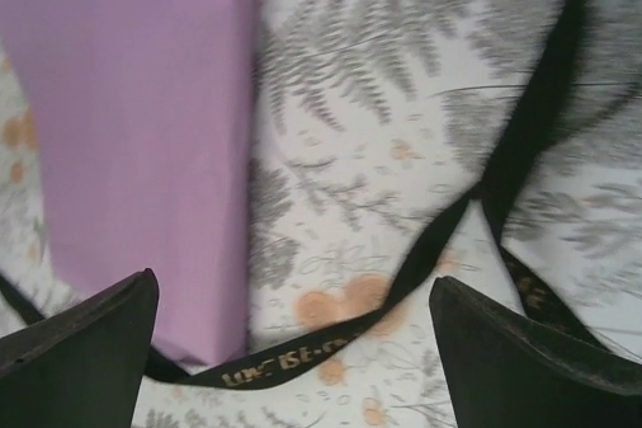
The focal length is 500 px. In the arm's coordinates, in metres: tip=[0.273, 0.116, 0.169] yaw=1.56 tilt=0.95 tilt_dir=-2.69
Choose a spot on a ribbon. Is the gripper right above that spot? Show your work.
Ribbon: pixel (524, 135)
Where the gripper would land: (440, 242)
Error right in the image ≈ 0.042 m
Error up in the image ≈ 0.057 m
Image right, in the arm's axes = (cos(yaw), sin(yaw)) = (cos(1.56), sin(1.56)) = (0.011, 1.000)
Image up, in the arm's axes = (-sin(yaw), cos(yaw)) = (-1.000, 0.011)
Move = error right × image right + error up × image up = 0.042 × (0.011, 1.000) + 0.057 × (-1.000, 0.011) = (-0.057, 0.043) m
Target = tip + move = (0.273, 0.116) + (-0.057, 0.043) = (0.216, 0.159) m
Distance to move = √((-0.057)² + 0.043²) = 0.071 m
Lined up (within 0.02 m)? 0.071 ≥ 0.02, so no
